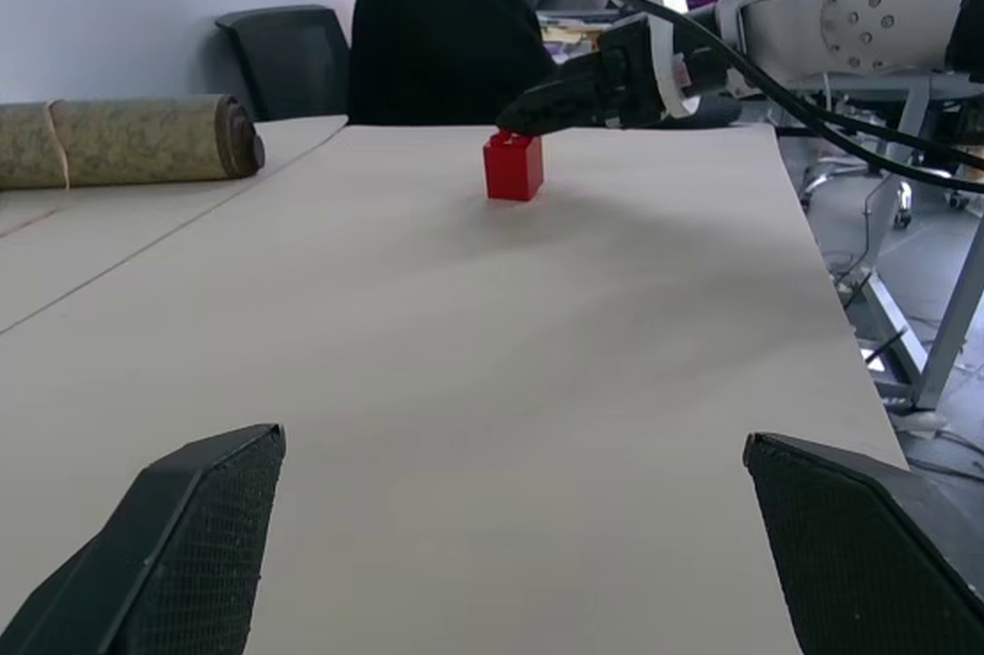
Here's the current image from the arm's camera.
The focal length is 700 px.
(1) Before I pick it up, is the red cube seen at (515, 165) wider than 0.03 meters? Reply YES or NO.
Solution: YES
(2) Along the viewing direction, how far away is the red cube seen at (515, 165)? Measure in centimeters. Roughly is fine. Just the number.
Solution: 49
